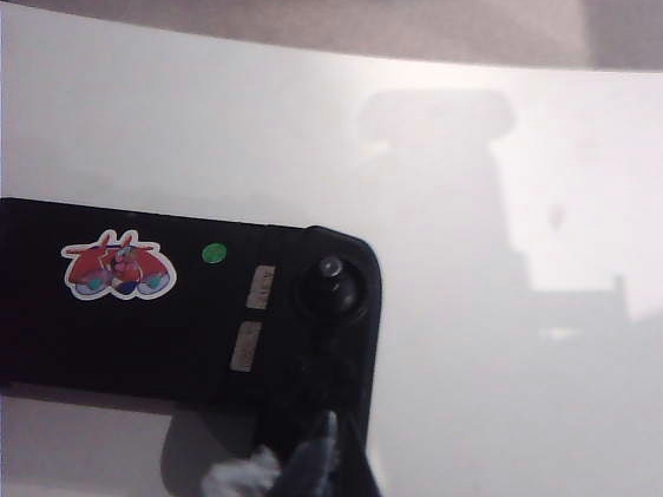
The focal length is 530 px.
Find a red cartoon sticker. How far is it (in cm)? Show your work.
Location: (126, 267)
Opposite edges: (69, 264), (171, 264)
Size in pixels = 171 − 69 = 102 px
Real size ≈ 4.2 cm
Distance = focal length × real size ÷ size in pixels = 530 × 4.2 ÷ 102 = 21.8 cm
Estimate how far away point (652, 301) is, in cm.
25.7
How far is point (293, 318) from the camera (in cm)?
20.6
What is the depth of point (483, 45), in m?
1.308
